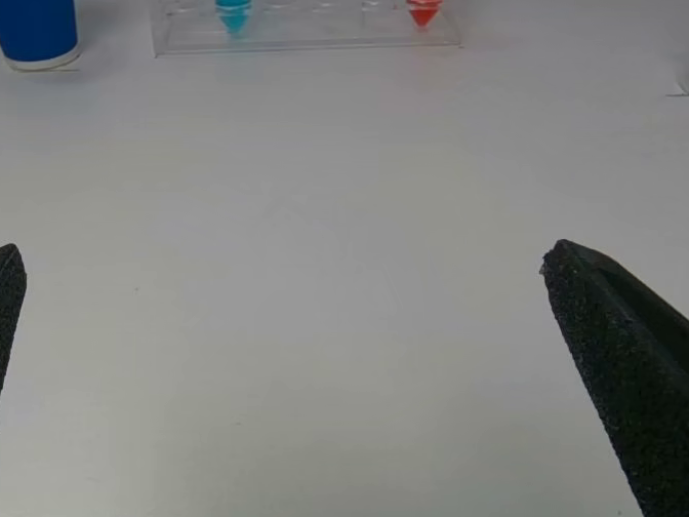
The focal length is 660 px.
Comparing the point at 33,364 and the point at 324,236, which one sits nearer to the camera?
the point at 33,364

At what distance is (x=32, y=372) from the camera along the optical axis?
0.258 m

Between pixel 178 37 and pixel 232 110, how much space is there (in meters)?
0.120

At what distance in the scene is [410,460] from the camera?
0.240 meters

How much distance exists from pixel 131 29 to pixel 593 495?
0.484 m

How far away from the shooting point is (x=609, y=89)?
1.541 ft

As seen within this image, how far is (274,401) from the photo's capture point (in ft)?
0.839

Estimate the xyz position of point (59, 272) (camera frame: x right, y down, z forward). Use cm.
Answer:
(-13.8, 0.6, 30.5)

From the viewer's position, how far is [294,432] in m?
0.245

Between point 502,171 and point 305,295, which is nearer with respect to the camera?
point 305,295

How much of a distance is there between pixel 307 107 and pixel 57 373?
0.824ft

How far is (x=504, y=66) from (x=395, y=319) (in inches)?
10.82

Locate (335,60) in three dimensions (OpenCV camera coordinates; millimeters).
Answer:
(-8, -146, 497)

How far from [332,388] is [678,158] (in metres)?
0.260

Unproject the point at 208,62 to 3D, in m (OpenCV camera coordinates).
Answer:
(-0.102, -0.147, 0.491)

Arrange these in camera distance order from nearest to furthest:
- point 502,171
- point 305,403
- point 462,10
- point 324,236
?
point 305,403 < point 324,236 < point 502,171 < point 462,10

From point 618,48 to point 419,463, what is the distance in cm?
39.9

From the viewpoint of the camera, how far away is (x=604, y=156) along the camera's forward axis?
40.4 cm

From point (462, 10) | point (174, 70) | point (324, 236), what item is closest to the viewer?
point (324, 236)

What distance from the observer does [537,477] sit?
239mm

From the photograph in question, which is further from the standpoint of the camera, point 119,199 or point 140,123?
point 140,123

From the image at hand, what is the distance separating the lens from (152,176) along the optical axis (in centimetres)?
37.1

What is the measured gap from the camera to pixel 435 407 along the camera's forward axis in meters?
0.259
